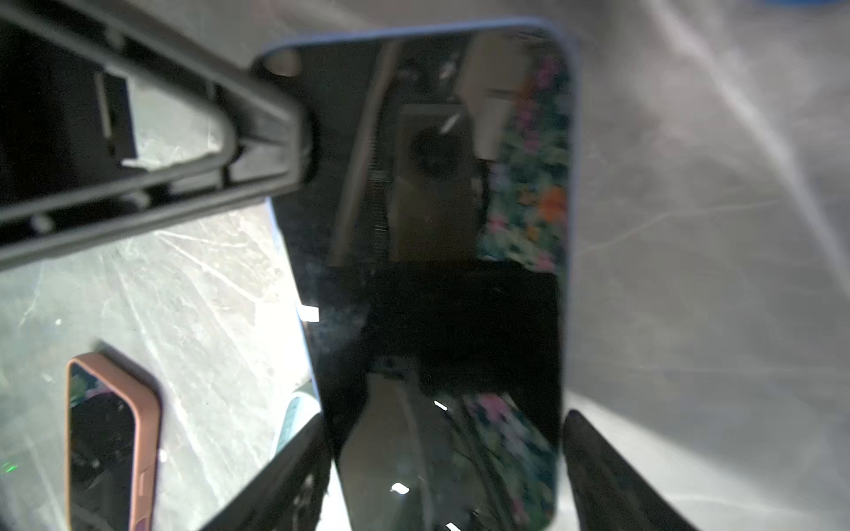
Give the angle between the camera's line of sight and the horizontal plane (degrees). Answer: 68 degrees
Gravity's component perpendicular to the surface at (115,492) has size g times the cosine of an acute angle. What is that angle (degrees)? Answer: 5 degrees
